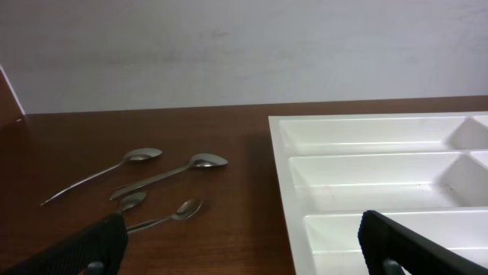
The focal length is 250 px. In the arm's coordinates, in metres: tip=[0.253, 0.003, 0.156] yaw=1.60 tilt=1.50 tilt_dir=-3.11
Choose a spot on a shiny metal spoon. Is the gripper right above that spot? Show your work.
Shiny metal spoon: at (188, 208)
Going straight down, the gripper lands: below the picture
Gap right in the picture: about -0.078 m
Gap up in the picture: about 0.168 m
Picture right, in the arm's axes = (cos(yaw), sin(yaw)) = (cos(1.60), sin(1.60)) = (-0.029, 1.000)
Picture up, in the arm's axes = (-sin(yaw), cos(yaw)) = (-1.000, -0.029)
Move = gap right * picture right + gap up * picture up = -0.078 * (-0.029, 1.000) + 0.168 * (-1.000, -0.029) = (-0.166, -0.083) m
Target = tip + move = (0.253, 0.003) + (-0.166, -0.083) = (0.087, -0.080) m
Length of the move = sqrt((-0.166)^2 + (-0.083)^2) = 0.186 m
Lined up (within 0.02 m)? 0.186 >= 0.02, so no
